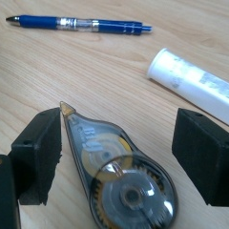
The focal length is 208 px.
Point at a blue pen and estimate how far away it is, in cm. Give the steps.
Position in the image: (78, 24)
Endpoints: (6, 20), (150, 29)
Size in pixels = √((150 − 6)² + (29 − 20)²) = 144 px
Physical size ≈ 14.8 cm
Depth = focal length × physical size ÷ size in pixels = 208 × 14.8 ÷ 144 = 21.4 cm
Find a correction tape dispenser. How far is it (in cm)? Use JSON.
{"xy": [119, 177], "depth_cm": 11.8}
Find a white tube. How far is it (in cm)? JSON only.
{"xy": [214, 93], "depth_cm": 14.3}
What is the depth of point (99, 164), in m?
0.123
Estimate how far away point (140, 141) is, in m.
0.146
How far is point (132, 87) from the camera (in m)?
0.172
